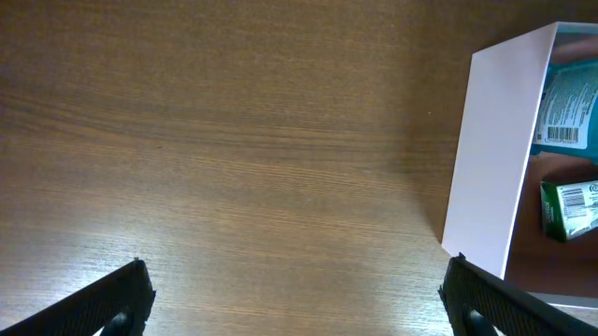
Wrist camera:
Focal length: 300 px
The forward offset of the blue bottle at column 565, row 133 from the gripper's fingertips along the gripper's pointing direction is 0.126 m.
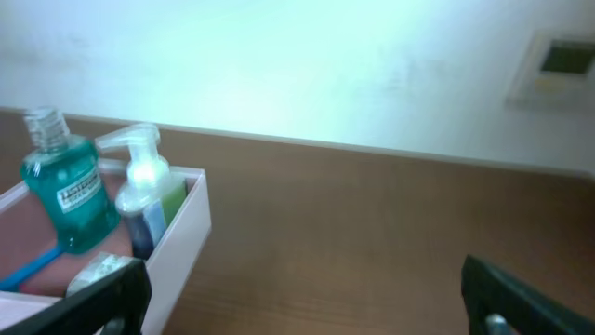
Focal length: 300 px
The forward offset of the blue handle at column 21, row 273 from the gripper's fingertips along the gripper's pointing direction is 0.183 m.
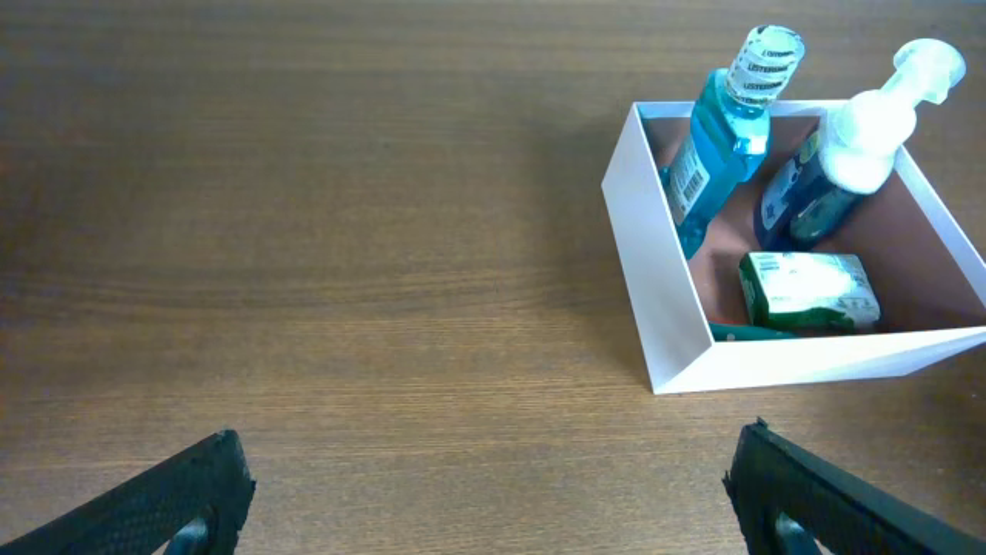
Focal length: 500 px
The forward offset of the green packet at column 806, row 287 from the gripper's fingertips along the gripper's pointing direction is 0.258 m.
